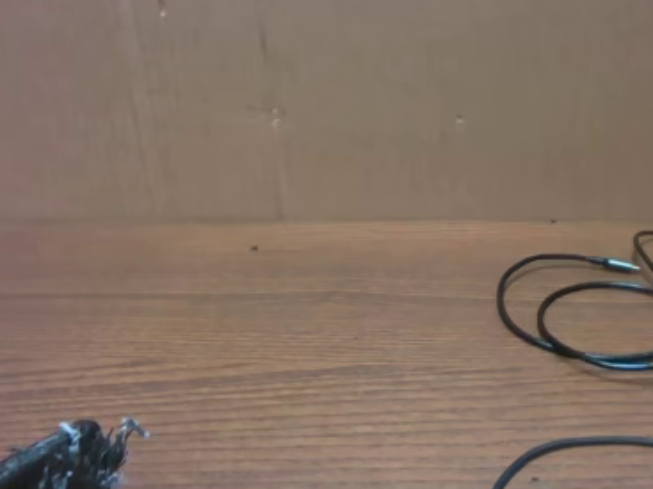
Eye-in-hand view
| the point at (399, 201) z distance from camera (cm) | 62.7 |
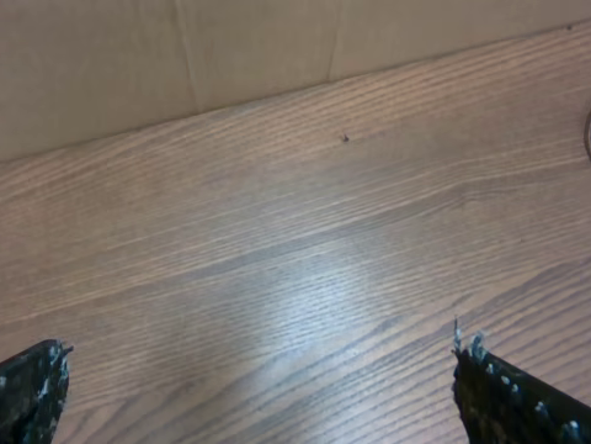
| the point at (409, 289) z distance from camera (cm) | 37.0 |
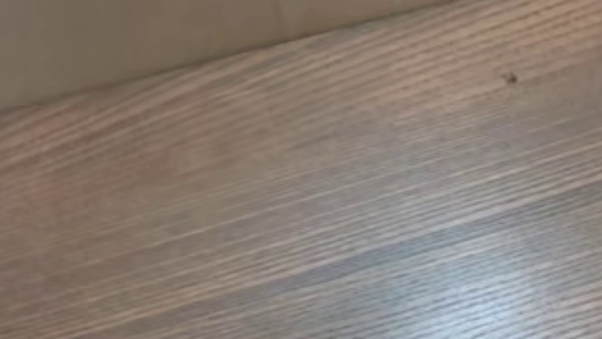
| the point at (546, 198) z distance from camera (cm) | 36.8 |
